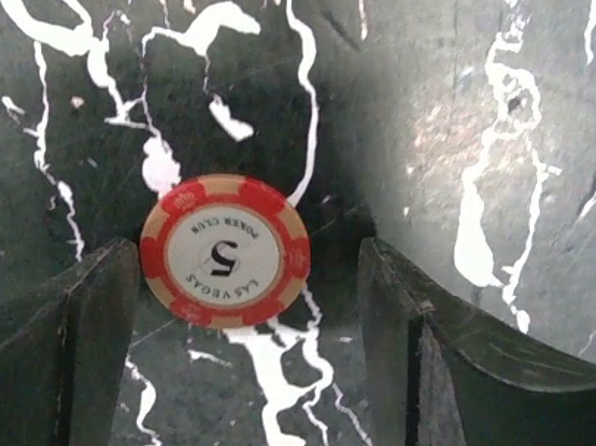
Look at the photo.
teleop here, will the red-and-white round poker chip near (227, 245) fit between the pads at 3.3 inches open?
Answer: yes
Depth to the red-and-white round poker chip near (227, 245), please. [inches] No need to be exact.
Answer: 6 inches
